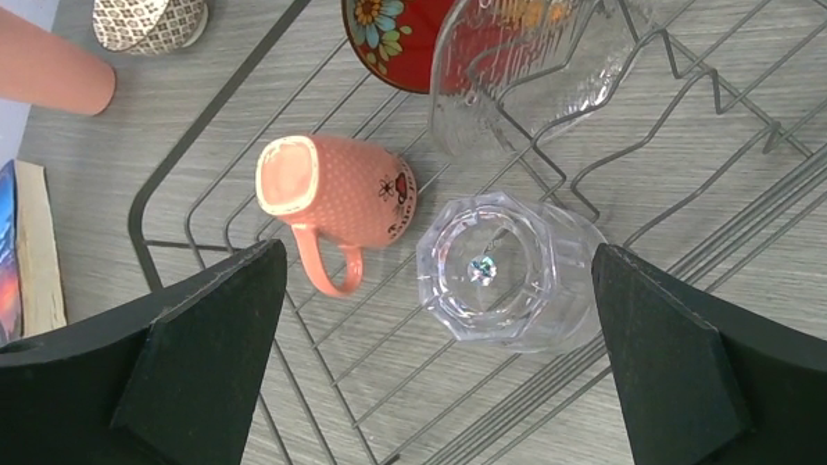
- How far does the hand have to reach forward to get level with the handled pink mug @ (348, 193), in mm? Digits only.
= 109
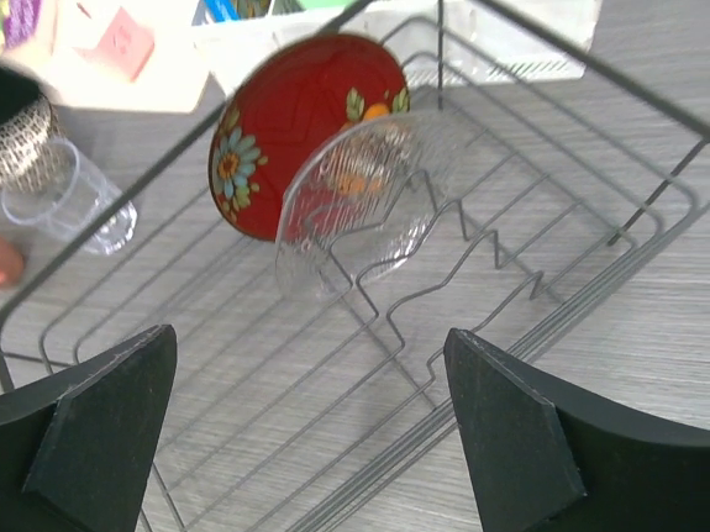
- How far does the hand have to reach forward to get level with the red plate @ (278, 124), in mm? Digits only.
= 203
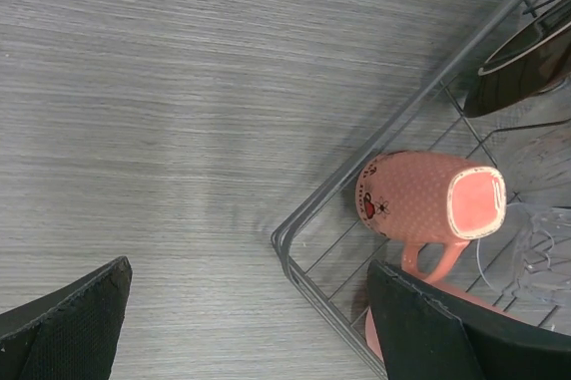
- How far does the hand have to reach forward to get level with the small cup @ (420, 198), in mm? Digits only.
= 84
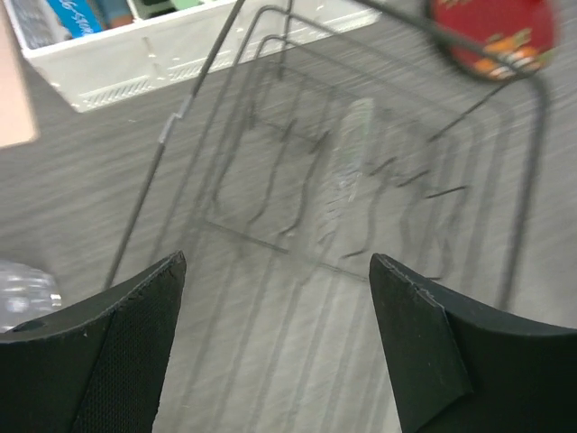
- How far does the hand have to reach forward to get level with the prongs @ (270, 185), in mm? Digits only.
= 166
